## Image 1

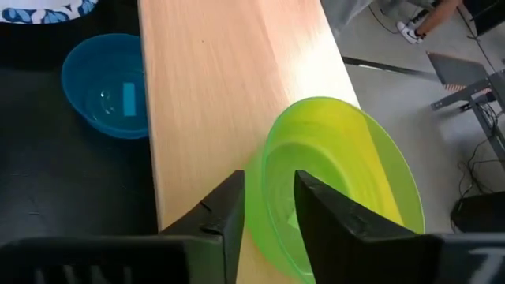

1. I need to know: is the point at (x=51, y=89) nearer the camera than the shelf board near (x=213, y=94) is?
nope
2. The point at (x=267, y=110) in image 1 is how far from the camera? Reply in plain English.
Approximately 0.19 metres.
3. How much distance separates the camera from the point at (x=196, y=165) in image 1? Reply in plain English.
I'd estimate 0.15 metres.
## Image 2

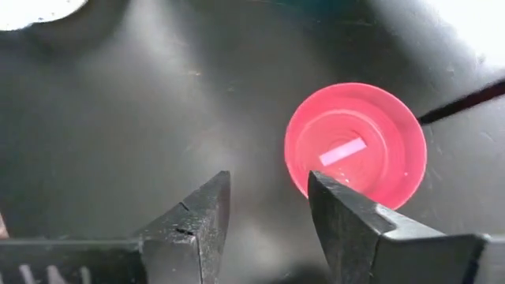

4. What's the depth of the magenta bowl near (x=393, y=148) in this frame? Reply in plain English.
It's 0.24 metres away.
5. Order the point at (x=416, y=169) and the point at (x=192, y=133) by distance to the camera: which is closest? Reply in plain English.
The point at (x=416, y=169), by the look of it.
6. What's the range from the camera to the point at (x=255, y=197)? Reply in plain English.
I'd say 0.27 metres.
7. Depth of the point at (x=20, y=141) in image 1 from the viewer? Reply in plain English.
It's roughly 0.24 metres from the lens.
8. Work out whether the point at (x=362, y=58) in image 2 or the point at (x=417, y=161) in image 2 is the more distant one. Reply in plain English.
The point at (x=362, y=58) in image 2 is farther.
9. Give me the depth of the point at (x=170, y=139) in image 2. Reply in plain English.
Depth: 0.29 metres.
